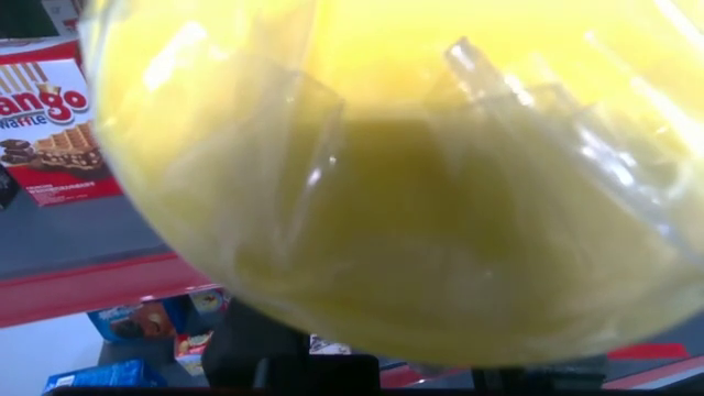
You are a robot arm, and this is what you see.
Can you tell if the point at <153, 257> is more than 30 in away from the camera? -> No.
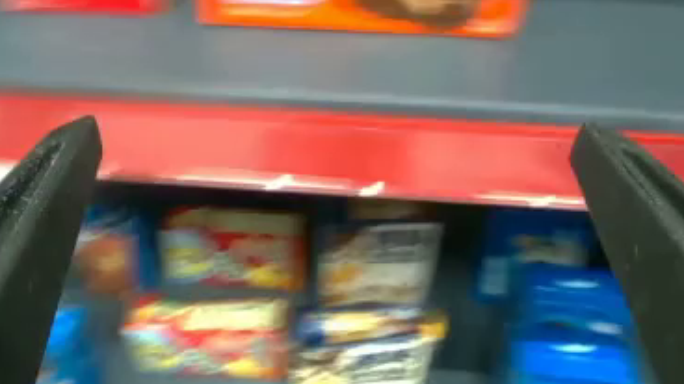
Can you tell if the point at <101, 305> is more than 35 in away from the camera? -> No.
